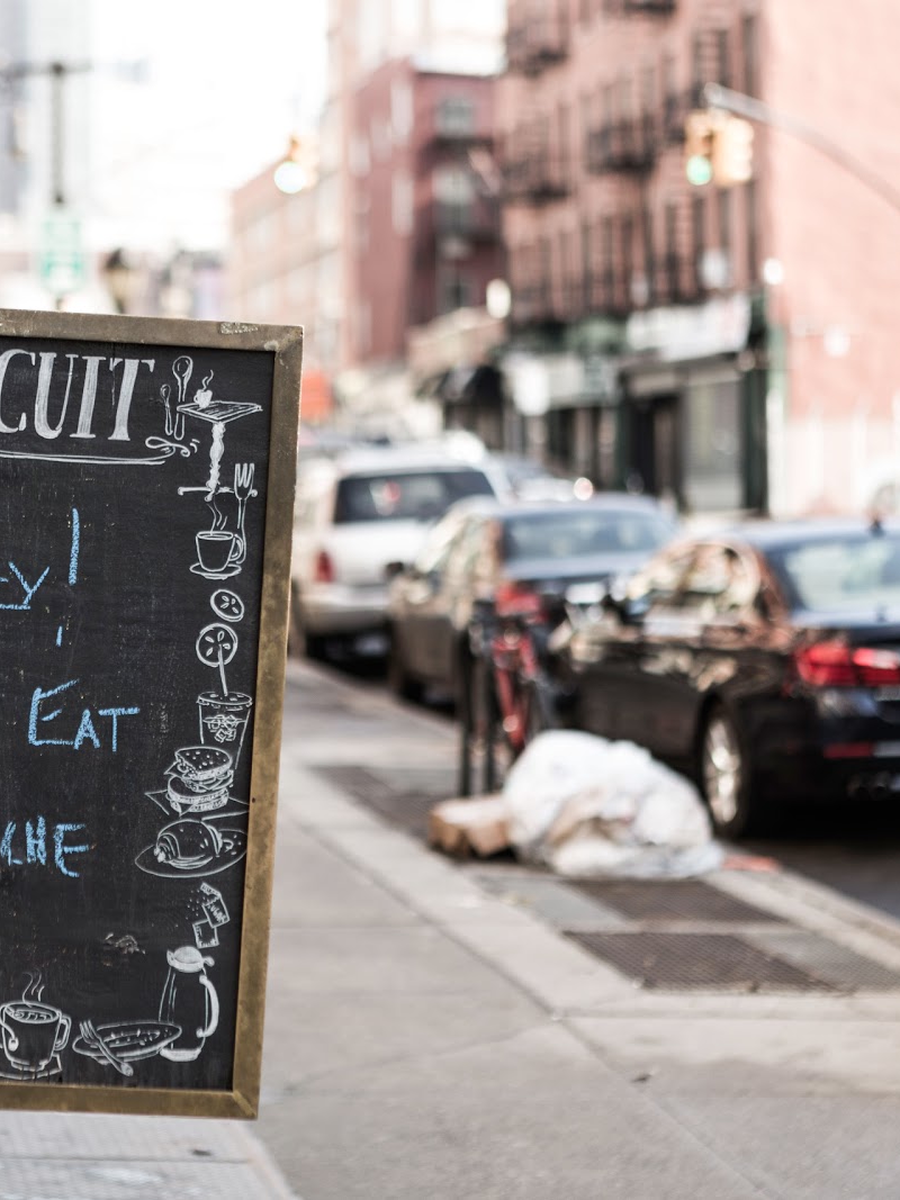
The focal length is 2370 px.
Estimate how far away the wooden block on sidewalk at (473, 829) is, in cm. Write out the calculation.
Opposite edges: (428, 826), (508, 826)
Actual span ≈ 36.0 cm
Apparent span = 508 - 428 = 80 px
Depth = focal length * actual span / apparent span = 2370 * 36.0 / 80 = 1066.5 cm
